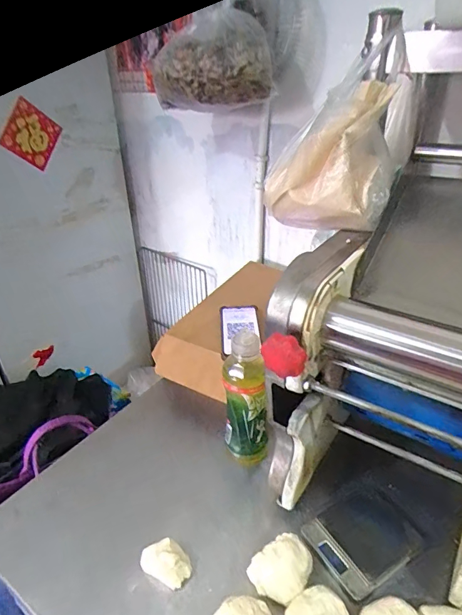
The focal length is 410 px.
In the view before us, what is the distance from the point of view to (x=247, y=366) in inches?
23.24

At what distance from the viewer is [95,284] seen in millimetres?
1246

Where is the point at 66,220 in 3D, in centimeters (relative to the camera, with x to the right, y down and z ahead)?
(-39.3, -20.8, 99.3)

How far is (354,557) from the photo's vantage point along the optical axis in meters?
0.527

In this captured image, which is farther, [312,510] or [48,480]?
[48,480]

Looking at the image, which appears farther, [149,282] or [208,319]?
[149,282]

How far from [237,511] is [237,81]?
0.741m

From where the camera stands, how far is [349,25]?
2.742ft

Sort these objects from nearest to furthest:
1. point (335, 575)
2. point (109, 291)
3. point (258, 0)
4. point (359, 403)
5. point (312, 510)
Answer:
point (359, 403) < point (335, 575) < point (312, 510) < point (258, 0) < point (109, 291)

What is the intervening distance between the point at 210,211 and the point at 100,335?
1.929 feet

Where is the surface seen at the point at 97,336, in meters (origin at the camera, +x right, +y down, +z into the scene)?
(-0.449, 0.097, 1.404)

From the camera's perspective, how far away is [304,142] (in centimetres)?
50.5

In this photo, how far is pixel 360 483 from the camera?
0.601 meters

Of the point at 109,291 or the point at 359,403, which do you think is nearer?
the point at 359,403

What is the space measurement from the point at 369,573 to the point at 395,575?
31 millimetres

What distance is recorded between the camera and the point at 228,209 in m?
1.112

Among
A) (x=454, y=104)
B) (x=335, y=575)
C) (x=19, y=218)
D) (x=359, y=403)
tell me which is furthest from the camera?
(x=19, y=218)

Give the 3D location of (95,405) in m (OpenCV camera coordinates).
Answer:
(-0.354, 0.255, 1.087)

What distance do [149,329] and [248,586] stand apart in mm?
1105

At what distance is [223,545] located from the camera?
0.582 m

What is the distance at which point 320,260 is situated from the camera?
0.472 m

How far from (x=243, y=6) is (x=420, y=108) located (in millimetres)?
472

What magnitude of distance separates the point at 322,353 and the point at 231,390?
185 millimetres
